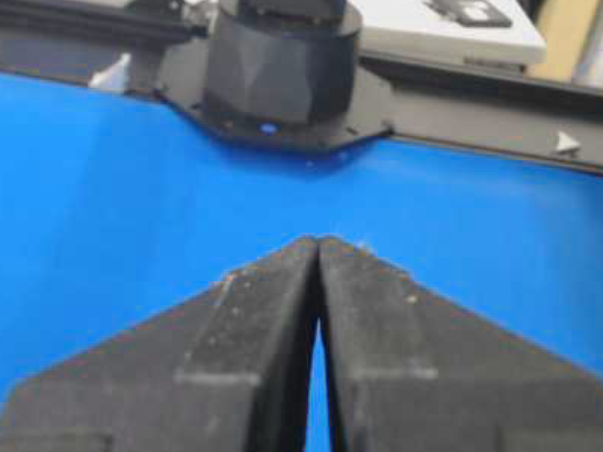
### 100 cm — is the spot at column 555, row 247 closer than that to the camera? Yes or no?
yes

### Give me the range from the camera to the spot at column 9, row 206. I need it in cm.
66

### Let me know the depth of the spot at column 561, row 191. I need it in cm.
81

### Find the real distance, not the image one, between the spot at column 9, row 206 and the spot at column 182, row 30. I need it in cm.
32

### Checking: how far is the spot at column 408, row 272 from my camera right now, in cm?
68

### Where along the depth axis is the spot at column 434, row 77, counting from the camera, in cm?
95

